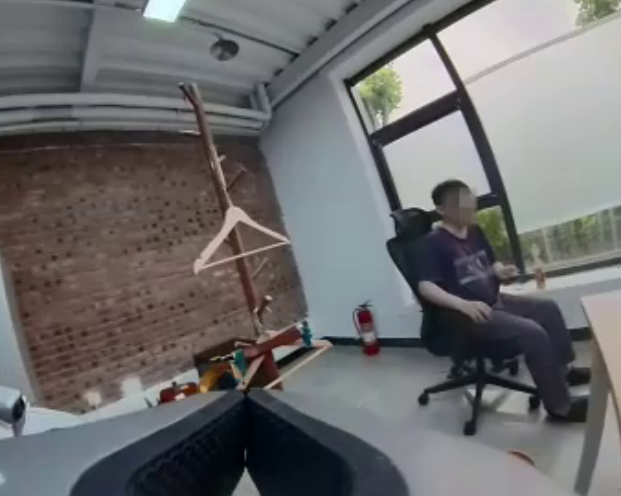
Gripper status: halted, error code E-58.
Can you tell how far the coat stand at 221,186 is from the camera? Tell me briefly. About 2.6 ft from the camera.
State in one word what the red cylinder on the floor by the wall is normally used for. Firefighting
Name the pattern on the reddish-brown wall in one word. Brick
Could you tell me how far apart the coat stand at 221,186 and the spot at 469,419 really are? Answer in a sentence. It comes to 5.4 ft.
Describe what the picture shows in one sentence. A person sits in a black office chair beside a large window, with a wooden coat stand holding a hanger nearby and dark gripper fingers at the bottom edge.
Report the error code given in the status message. E-58
